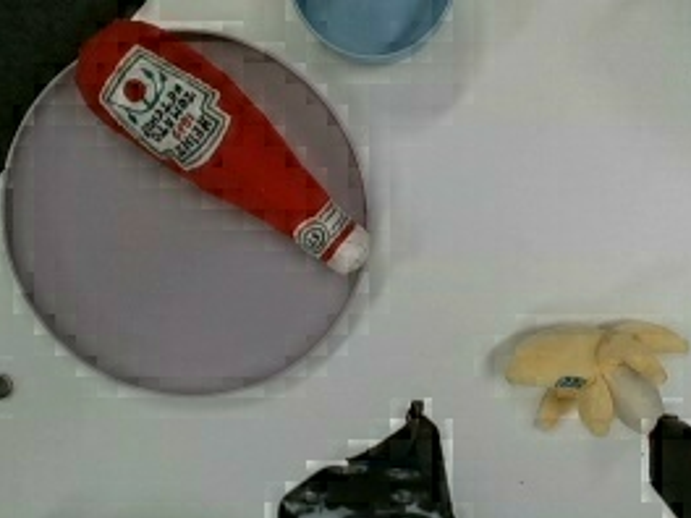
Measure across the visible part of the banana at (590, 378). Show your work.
Actual size ≈ 11.4 cm
Edge pixels: (509, 383), (666, 374)
Size in the image = √((666 − 509)² + (383 − 374)²) = 157 px
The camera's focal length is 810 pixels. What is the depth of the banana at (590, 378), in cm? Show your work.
Depth = focal length × actual size / size in the image = 810 × 11.4 / 157 = 58.8 cm
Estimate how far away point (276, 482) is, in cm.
59.0
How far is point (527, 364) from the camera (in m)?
0.590
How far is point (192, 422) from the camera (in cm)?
58.6
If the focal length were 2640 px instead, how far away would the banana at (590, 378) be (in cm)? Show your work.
Depth = focal length × actual size / size in the image = 2640 × 11.4 / 157 = 191.7 cm
